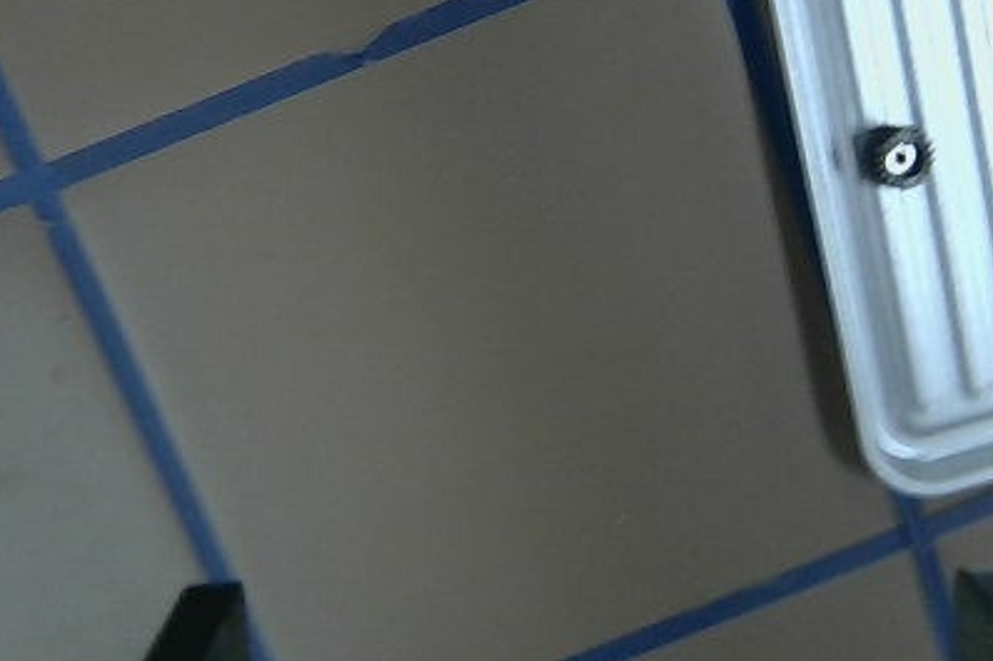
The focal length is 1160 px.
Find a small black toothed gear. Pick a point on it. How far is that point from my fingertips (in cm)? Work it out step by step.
Where the fingertips would meet: pixel (592, 605), depth ≈ 16.0 cm
Small black toothed gear: pixel (896, 153), depth ≈ 39.7 cm
Forward = object depth - fingertip depth = 39.7 - 16.0 = 23.7 cm
Right of the fingertips ≈ 12.2 cm
Down from the fingertips ≈ -7.0 cm
Straight-line distance = √(forward² + right² + down²) = √(23.7² + 12.2² + (-7.0)²) = 27.6 cm
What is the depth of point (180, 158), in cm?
39.2
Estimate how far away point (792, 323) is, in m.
0.419
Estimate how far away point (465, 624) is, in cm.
43.5
